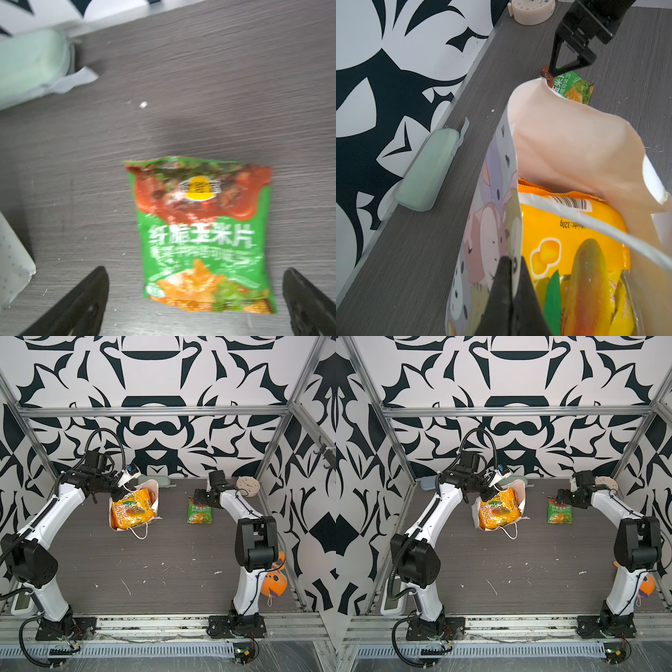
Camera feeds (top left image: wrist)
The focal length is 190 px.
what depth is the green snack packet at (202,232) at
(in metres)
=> 0.159 m
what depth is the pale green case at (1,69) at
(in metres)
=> 0.226 m
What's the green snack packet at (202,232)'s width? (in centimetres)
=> 10.9 cm
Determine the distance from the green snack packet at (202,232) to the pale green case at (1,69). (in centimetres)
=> 29.7 cm
